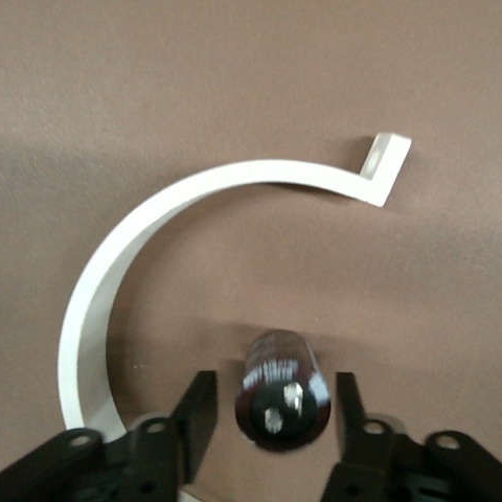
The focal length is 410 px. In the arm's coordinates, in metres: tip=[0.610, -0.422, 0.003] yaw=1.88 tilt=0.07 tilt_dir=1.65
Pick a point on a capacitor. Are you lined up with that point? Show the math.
Capacitor: at (281, 389)
Spot straight below the gripper: (274, 408)
Error right in the image ≈ 0.002 m
Error up in the image ≈ 0.026 m
Image right, in the arm's axes = (cos(yaw), sin(yaw)) = (cos(1.88), sin(1.88)) = (-0.304, 0.953)
Image up, in the arm's axes = (-sin(yaw), cos(yaw)) = (-0.953, -0.304)
Move = error right * image right + error up * image up = 0.002 * (-0.304, 0.953) + 0.026 * (-0.953, -0.304) = (-0.025, -0.006) m
New position = tip + move = (0.610, -0.422) + (-0.025, -0.006) = (0.585, -0.428) m
Length of the move = sqrt((-0.025)^2 + (-0.006)^2) = 0.026 m
Lined up (within 0.02 m)? 0.026 >= 0.02, so no
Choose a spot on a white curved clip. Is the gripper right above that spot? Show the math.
White curved clip: at (157, 211)
Spot straight below the gripper: (274, 408)
Error right in the image ≈ -0.037 m
Error up in the image ≈ 0.080 m
Image right, in the arm's axes = (cos(yaw), sin(yaw)) = (cos(1.88), sin(1.88)) = (-0.304, 0.953)
Image up, in the arm's axes = (-sin(yaw), cos(yaw)) = (-0.953, -0.304)
Move = error right * image right + error up * image up = -0.037 * (-0.304, 0.953) + 0.080 * (-0.953, -0.304) = (-0.065, -0.060) m
New position = tip + move = (0.610, -0.422) + (-0.065, -0.060) = (0.545, -0.482) m
Length of the move = sqrt((-0.065)^2 + (-0.060)^2) = 0.088 m
Lined up (within 0.02 m)? 0.088 >= 0.02, so no
